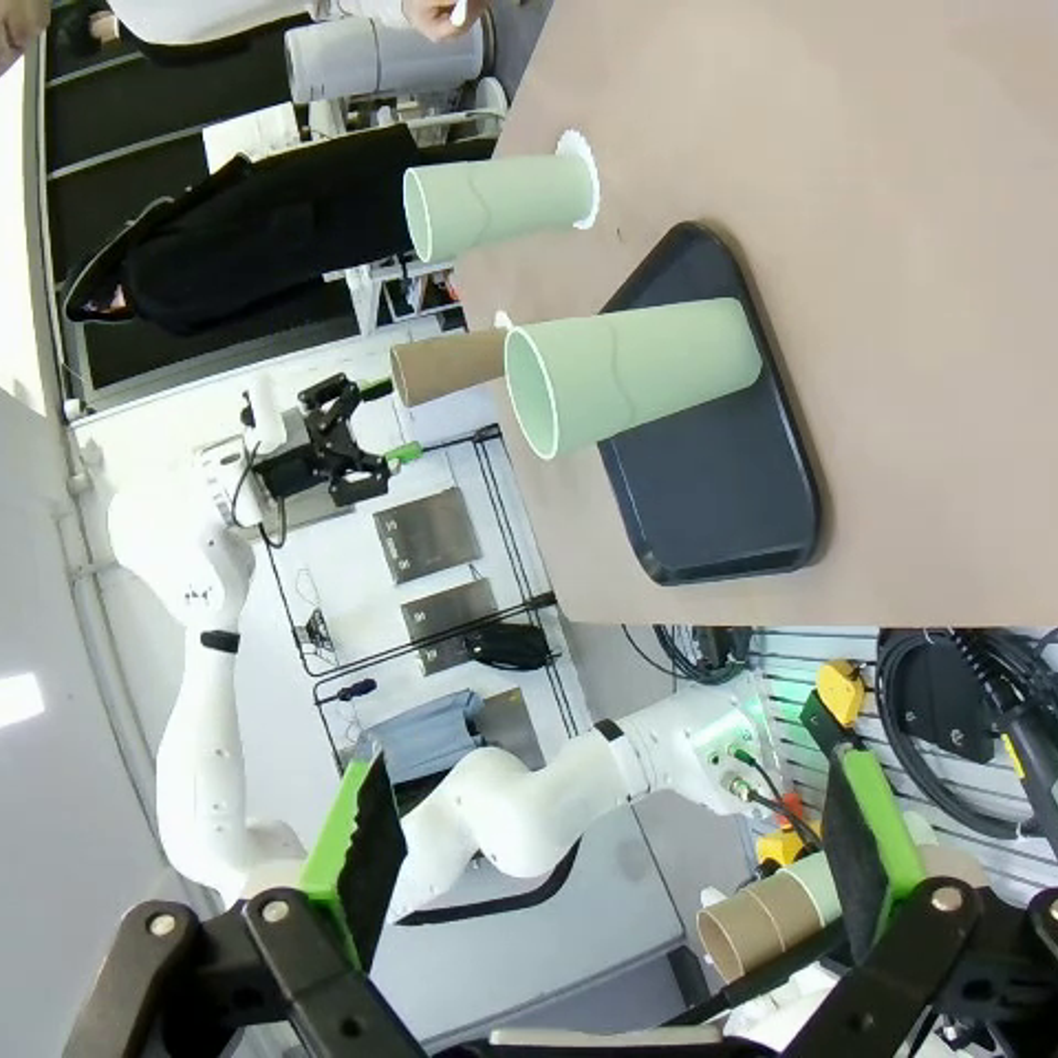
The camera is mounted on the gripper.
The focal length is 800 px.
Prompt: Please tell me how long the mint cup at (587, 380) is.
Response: 16.9 cm

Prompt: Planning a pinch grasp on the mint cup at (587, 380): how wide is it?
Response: 7.2 cm

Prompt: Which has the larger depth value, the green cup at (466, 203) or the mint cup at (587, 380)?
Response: The green cup

